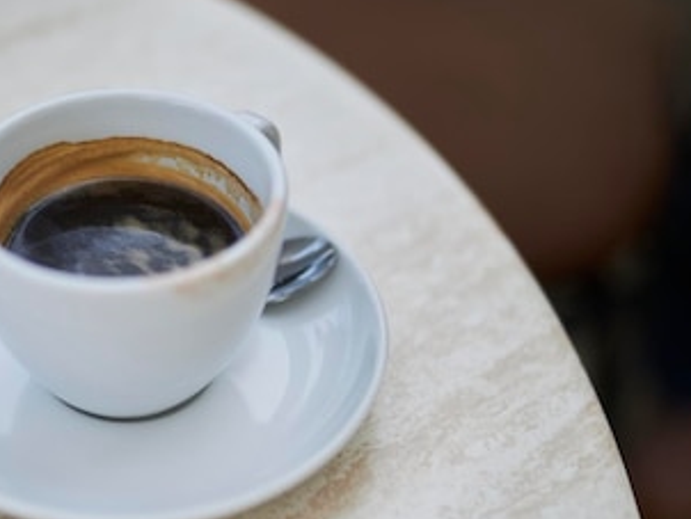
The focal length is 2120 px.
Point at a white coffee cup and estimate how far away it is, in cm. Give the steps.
Pixel: (124, 312)
Edges: (90, 412), (159, 92)
Span in the image = √((159 - 90)² + (412 - 92)²) = 327 px
Physical span ≈ 7.8 cm
Distance = focal length · physical span / span in the image = 2120 · 7.8 / 327 = 50.6 cm
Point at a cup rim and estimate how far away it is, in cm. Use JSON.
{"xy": [113, 280], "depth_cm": 49.6}
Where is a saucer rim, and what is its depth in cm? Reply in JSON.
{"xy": [126, 517], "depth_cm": 49.6}
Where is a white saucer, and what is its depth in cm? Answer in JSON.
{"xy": [120, 458], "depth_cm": 52.2}
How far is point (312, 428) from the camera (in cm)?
52.5
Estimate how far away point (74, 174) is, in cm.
54.4
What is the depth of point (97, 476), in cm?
51.7
